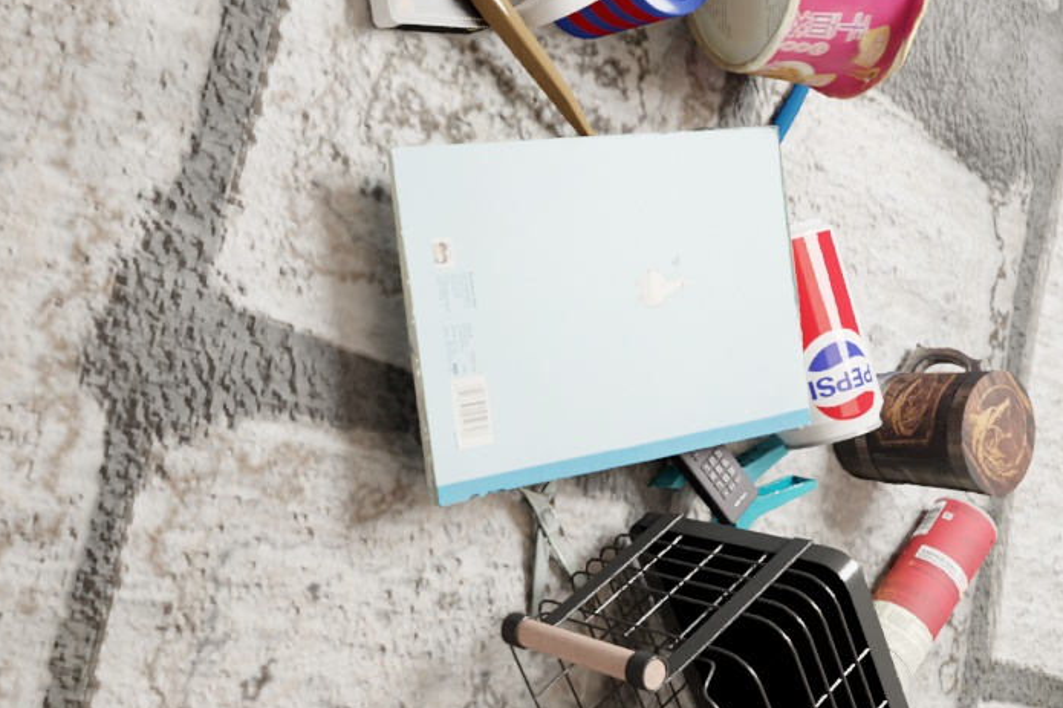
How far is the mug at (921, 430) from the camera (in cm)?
93.8
